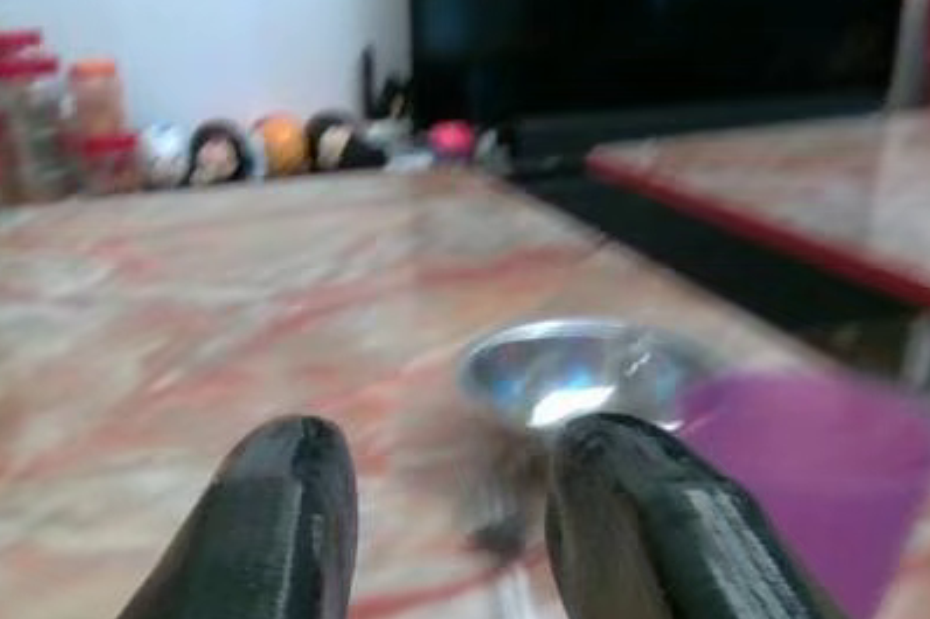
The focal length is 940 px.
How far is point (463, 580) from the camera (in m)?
0.34
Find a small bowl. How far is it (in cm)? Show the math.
Pixel: (554, 370)
Endpoints: (459, 382), (722, 368)
Span in pixels = √((722 − 459)² + (382 − 368)²) = 263 px
True span ≈ 11.7 cm
Depth = focal length × true span / span in pixels = 940 × 11.7 / 263 = 41.8 cm
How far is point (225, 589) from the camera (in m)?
0.07
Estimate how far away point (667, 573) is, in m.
0.07
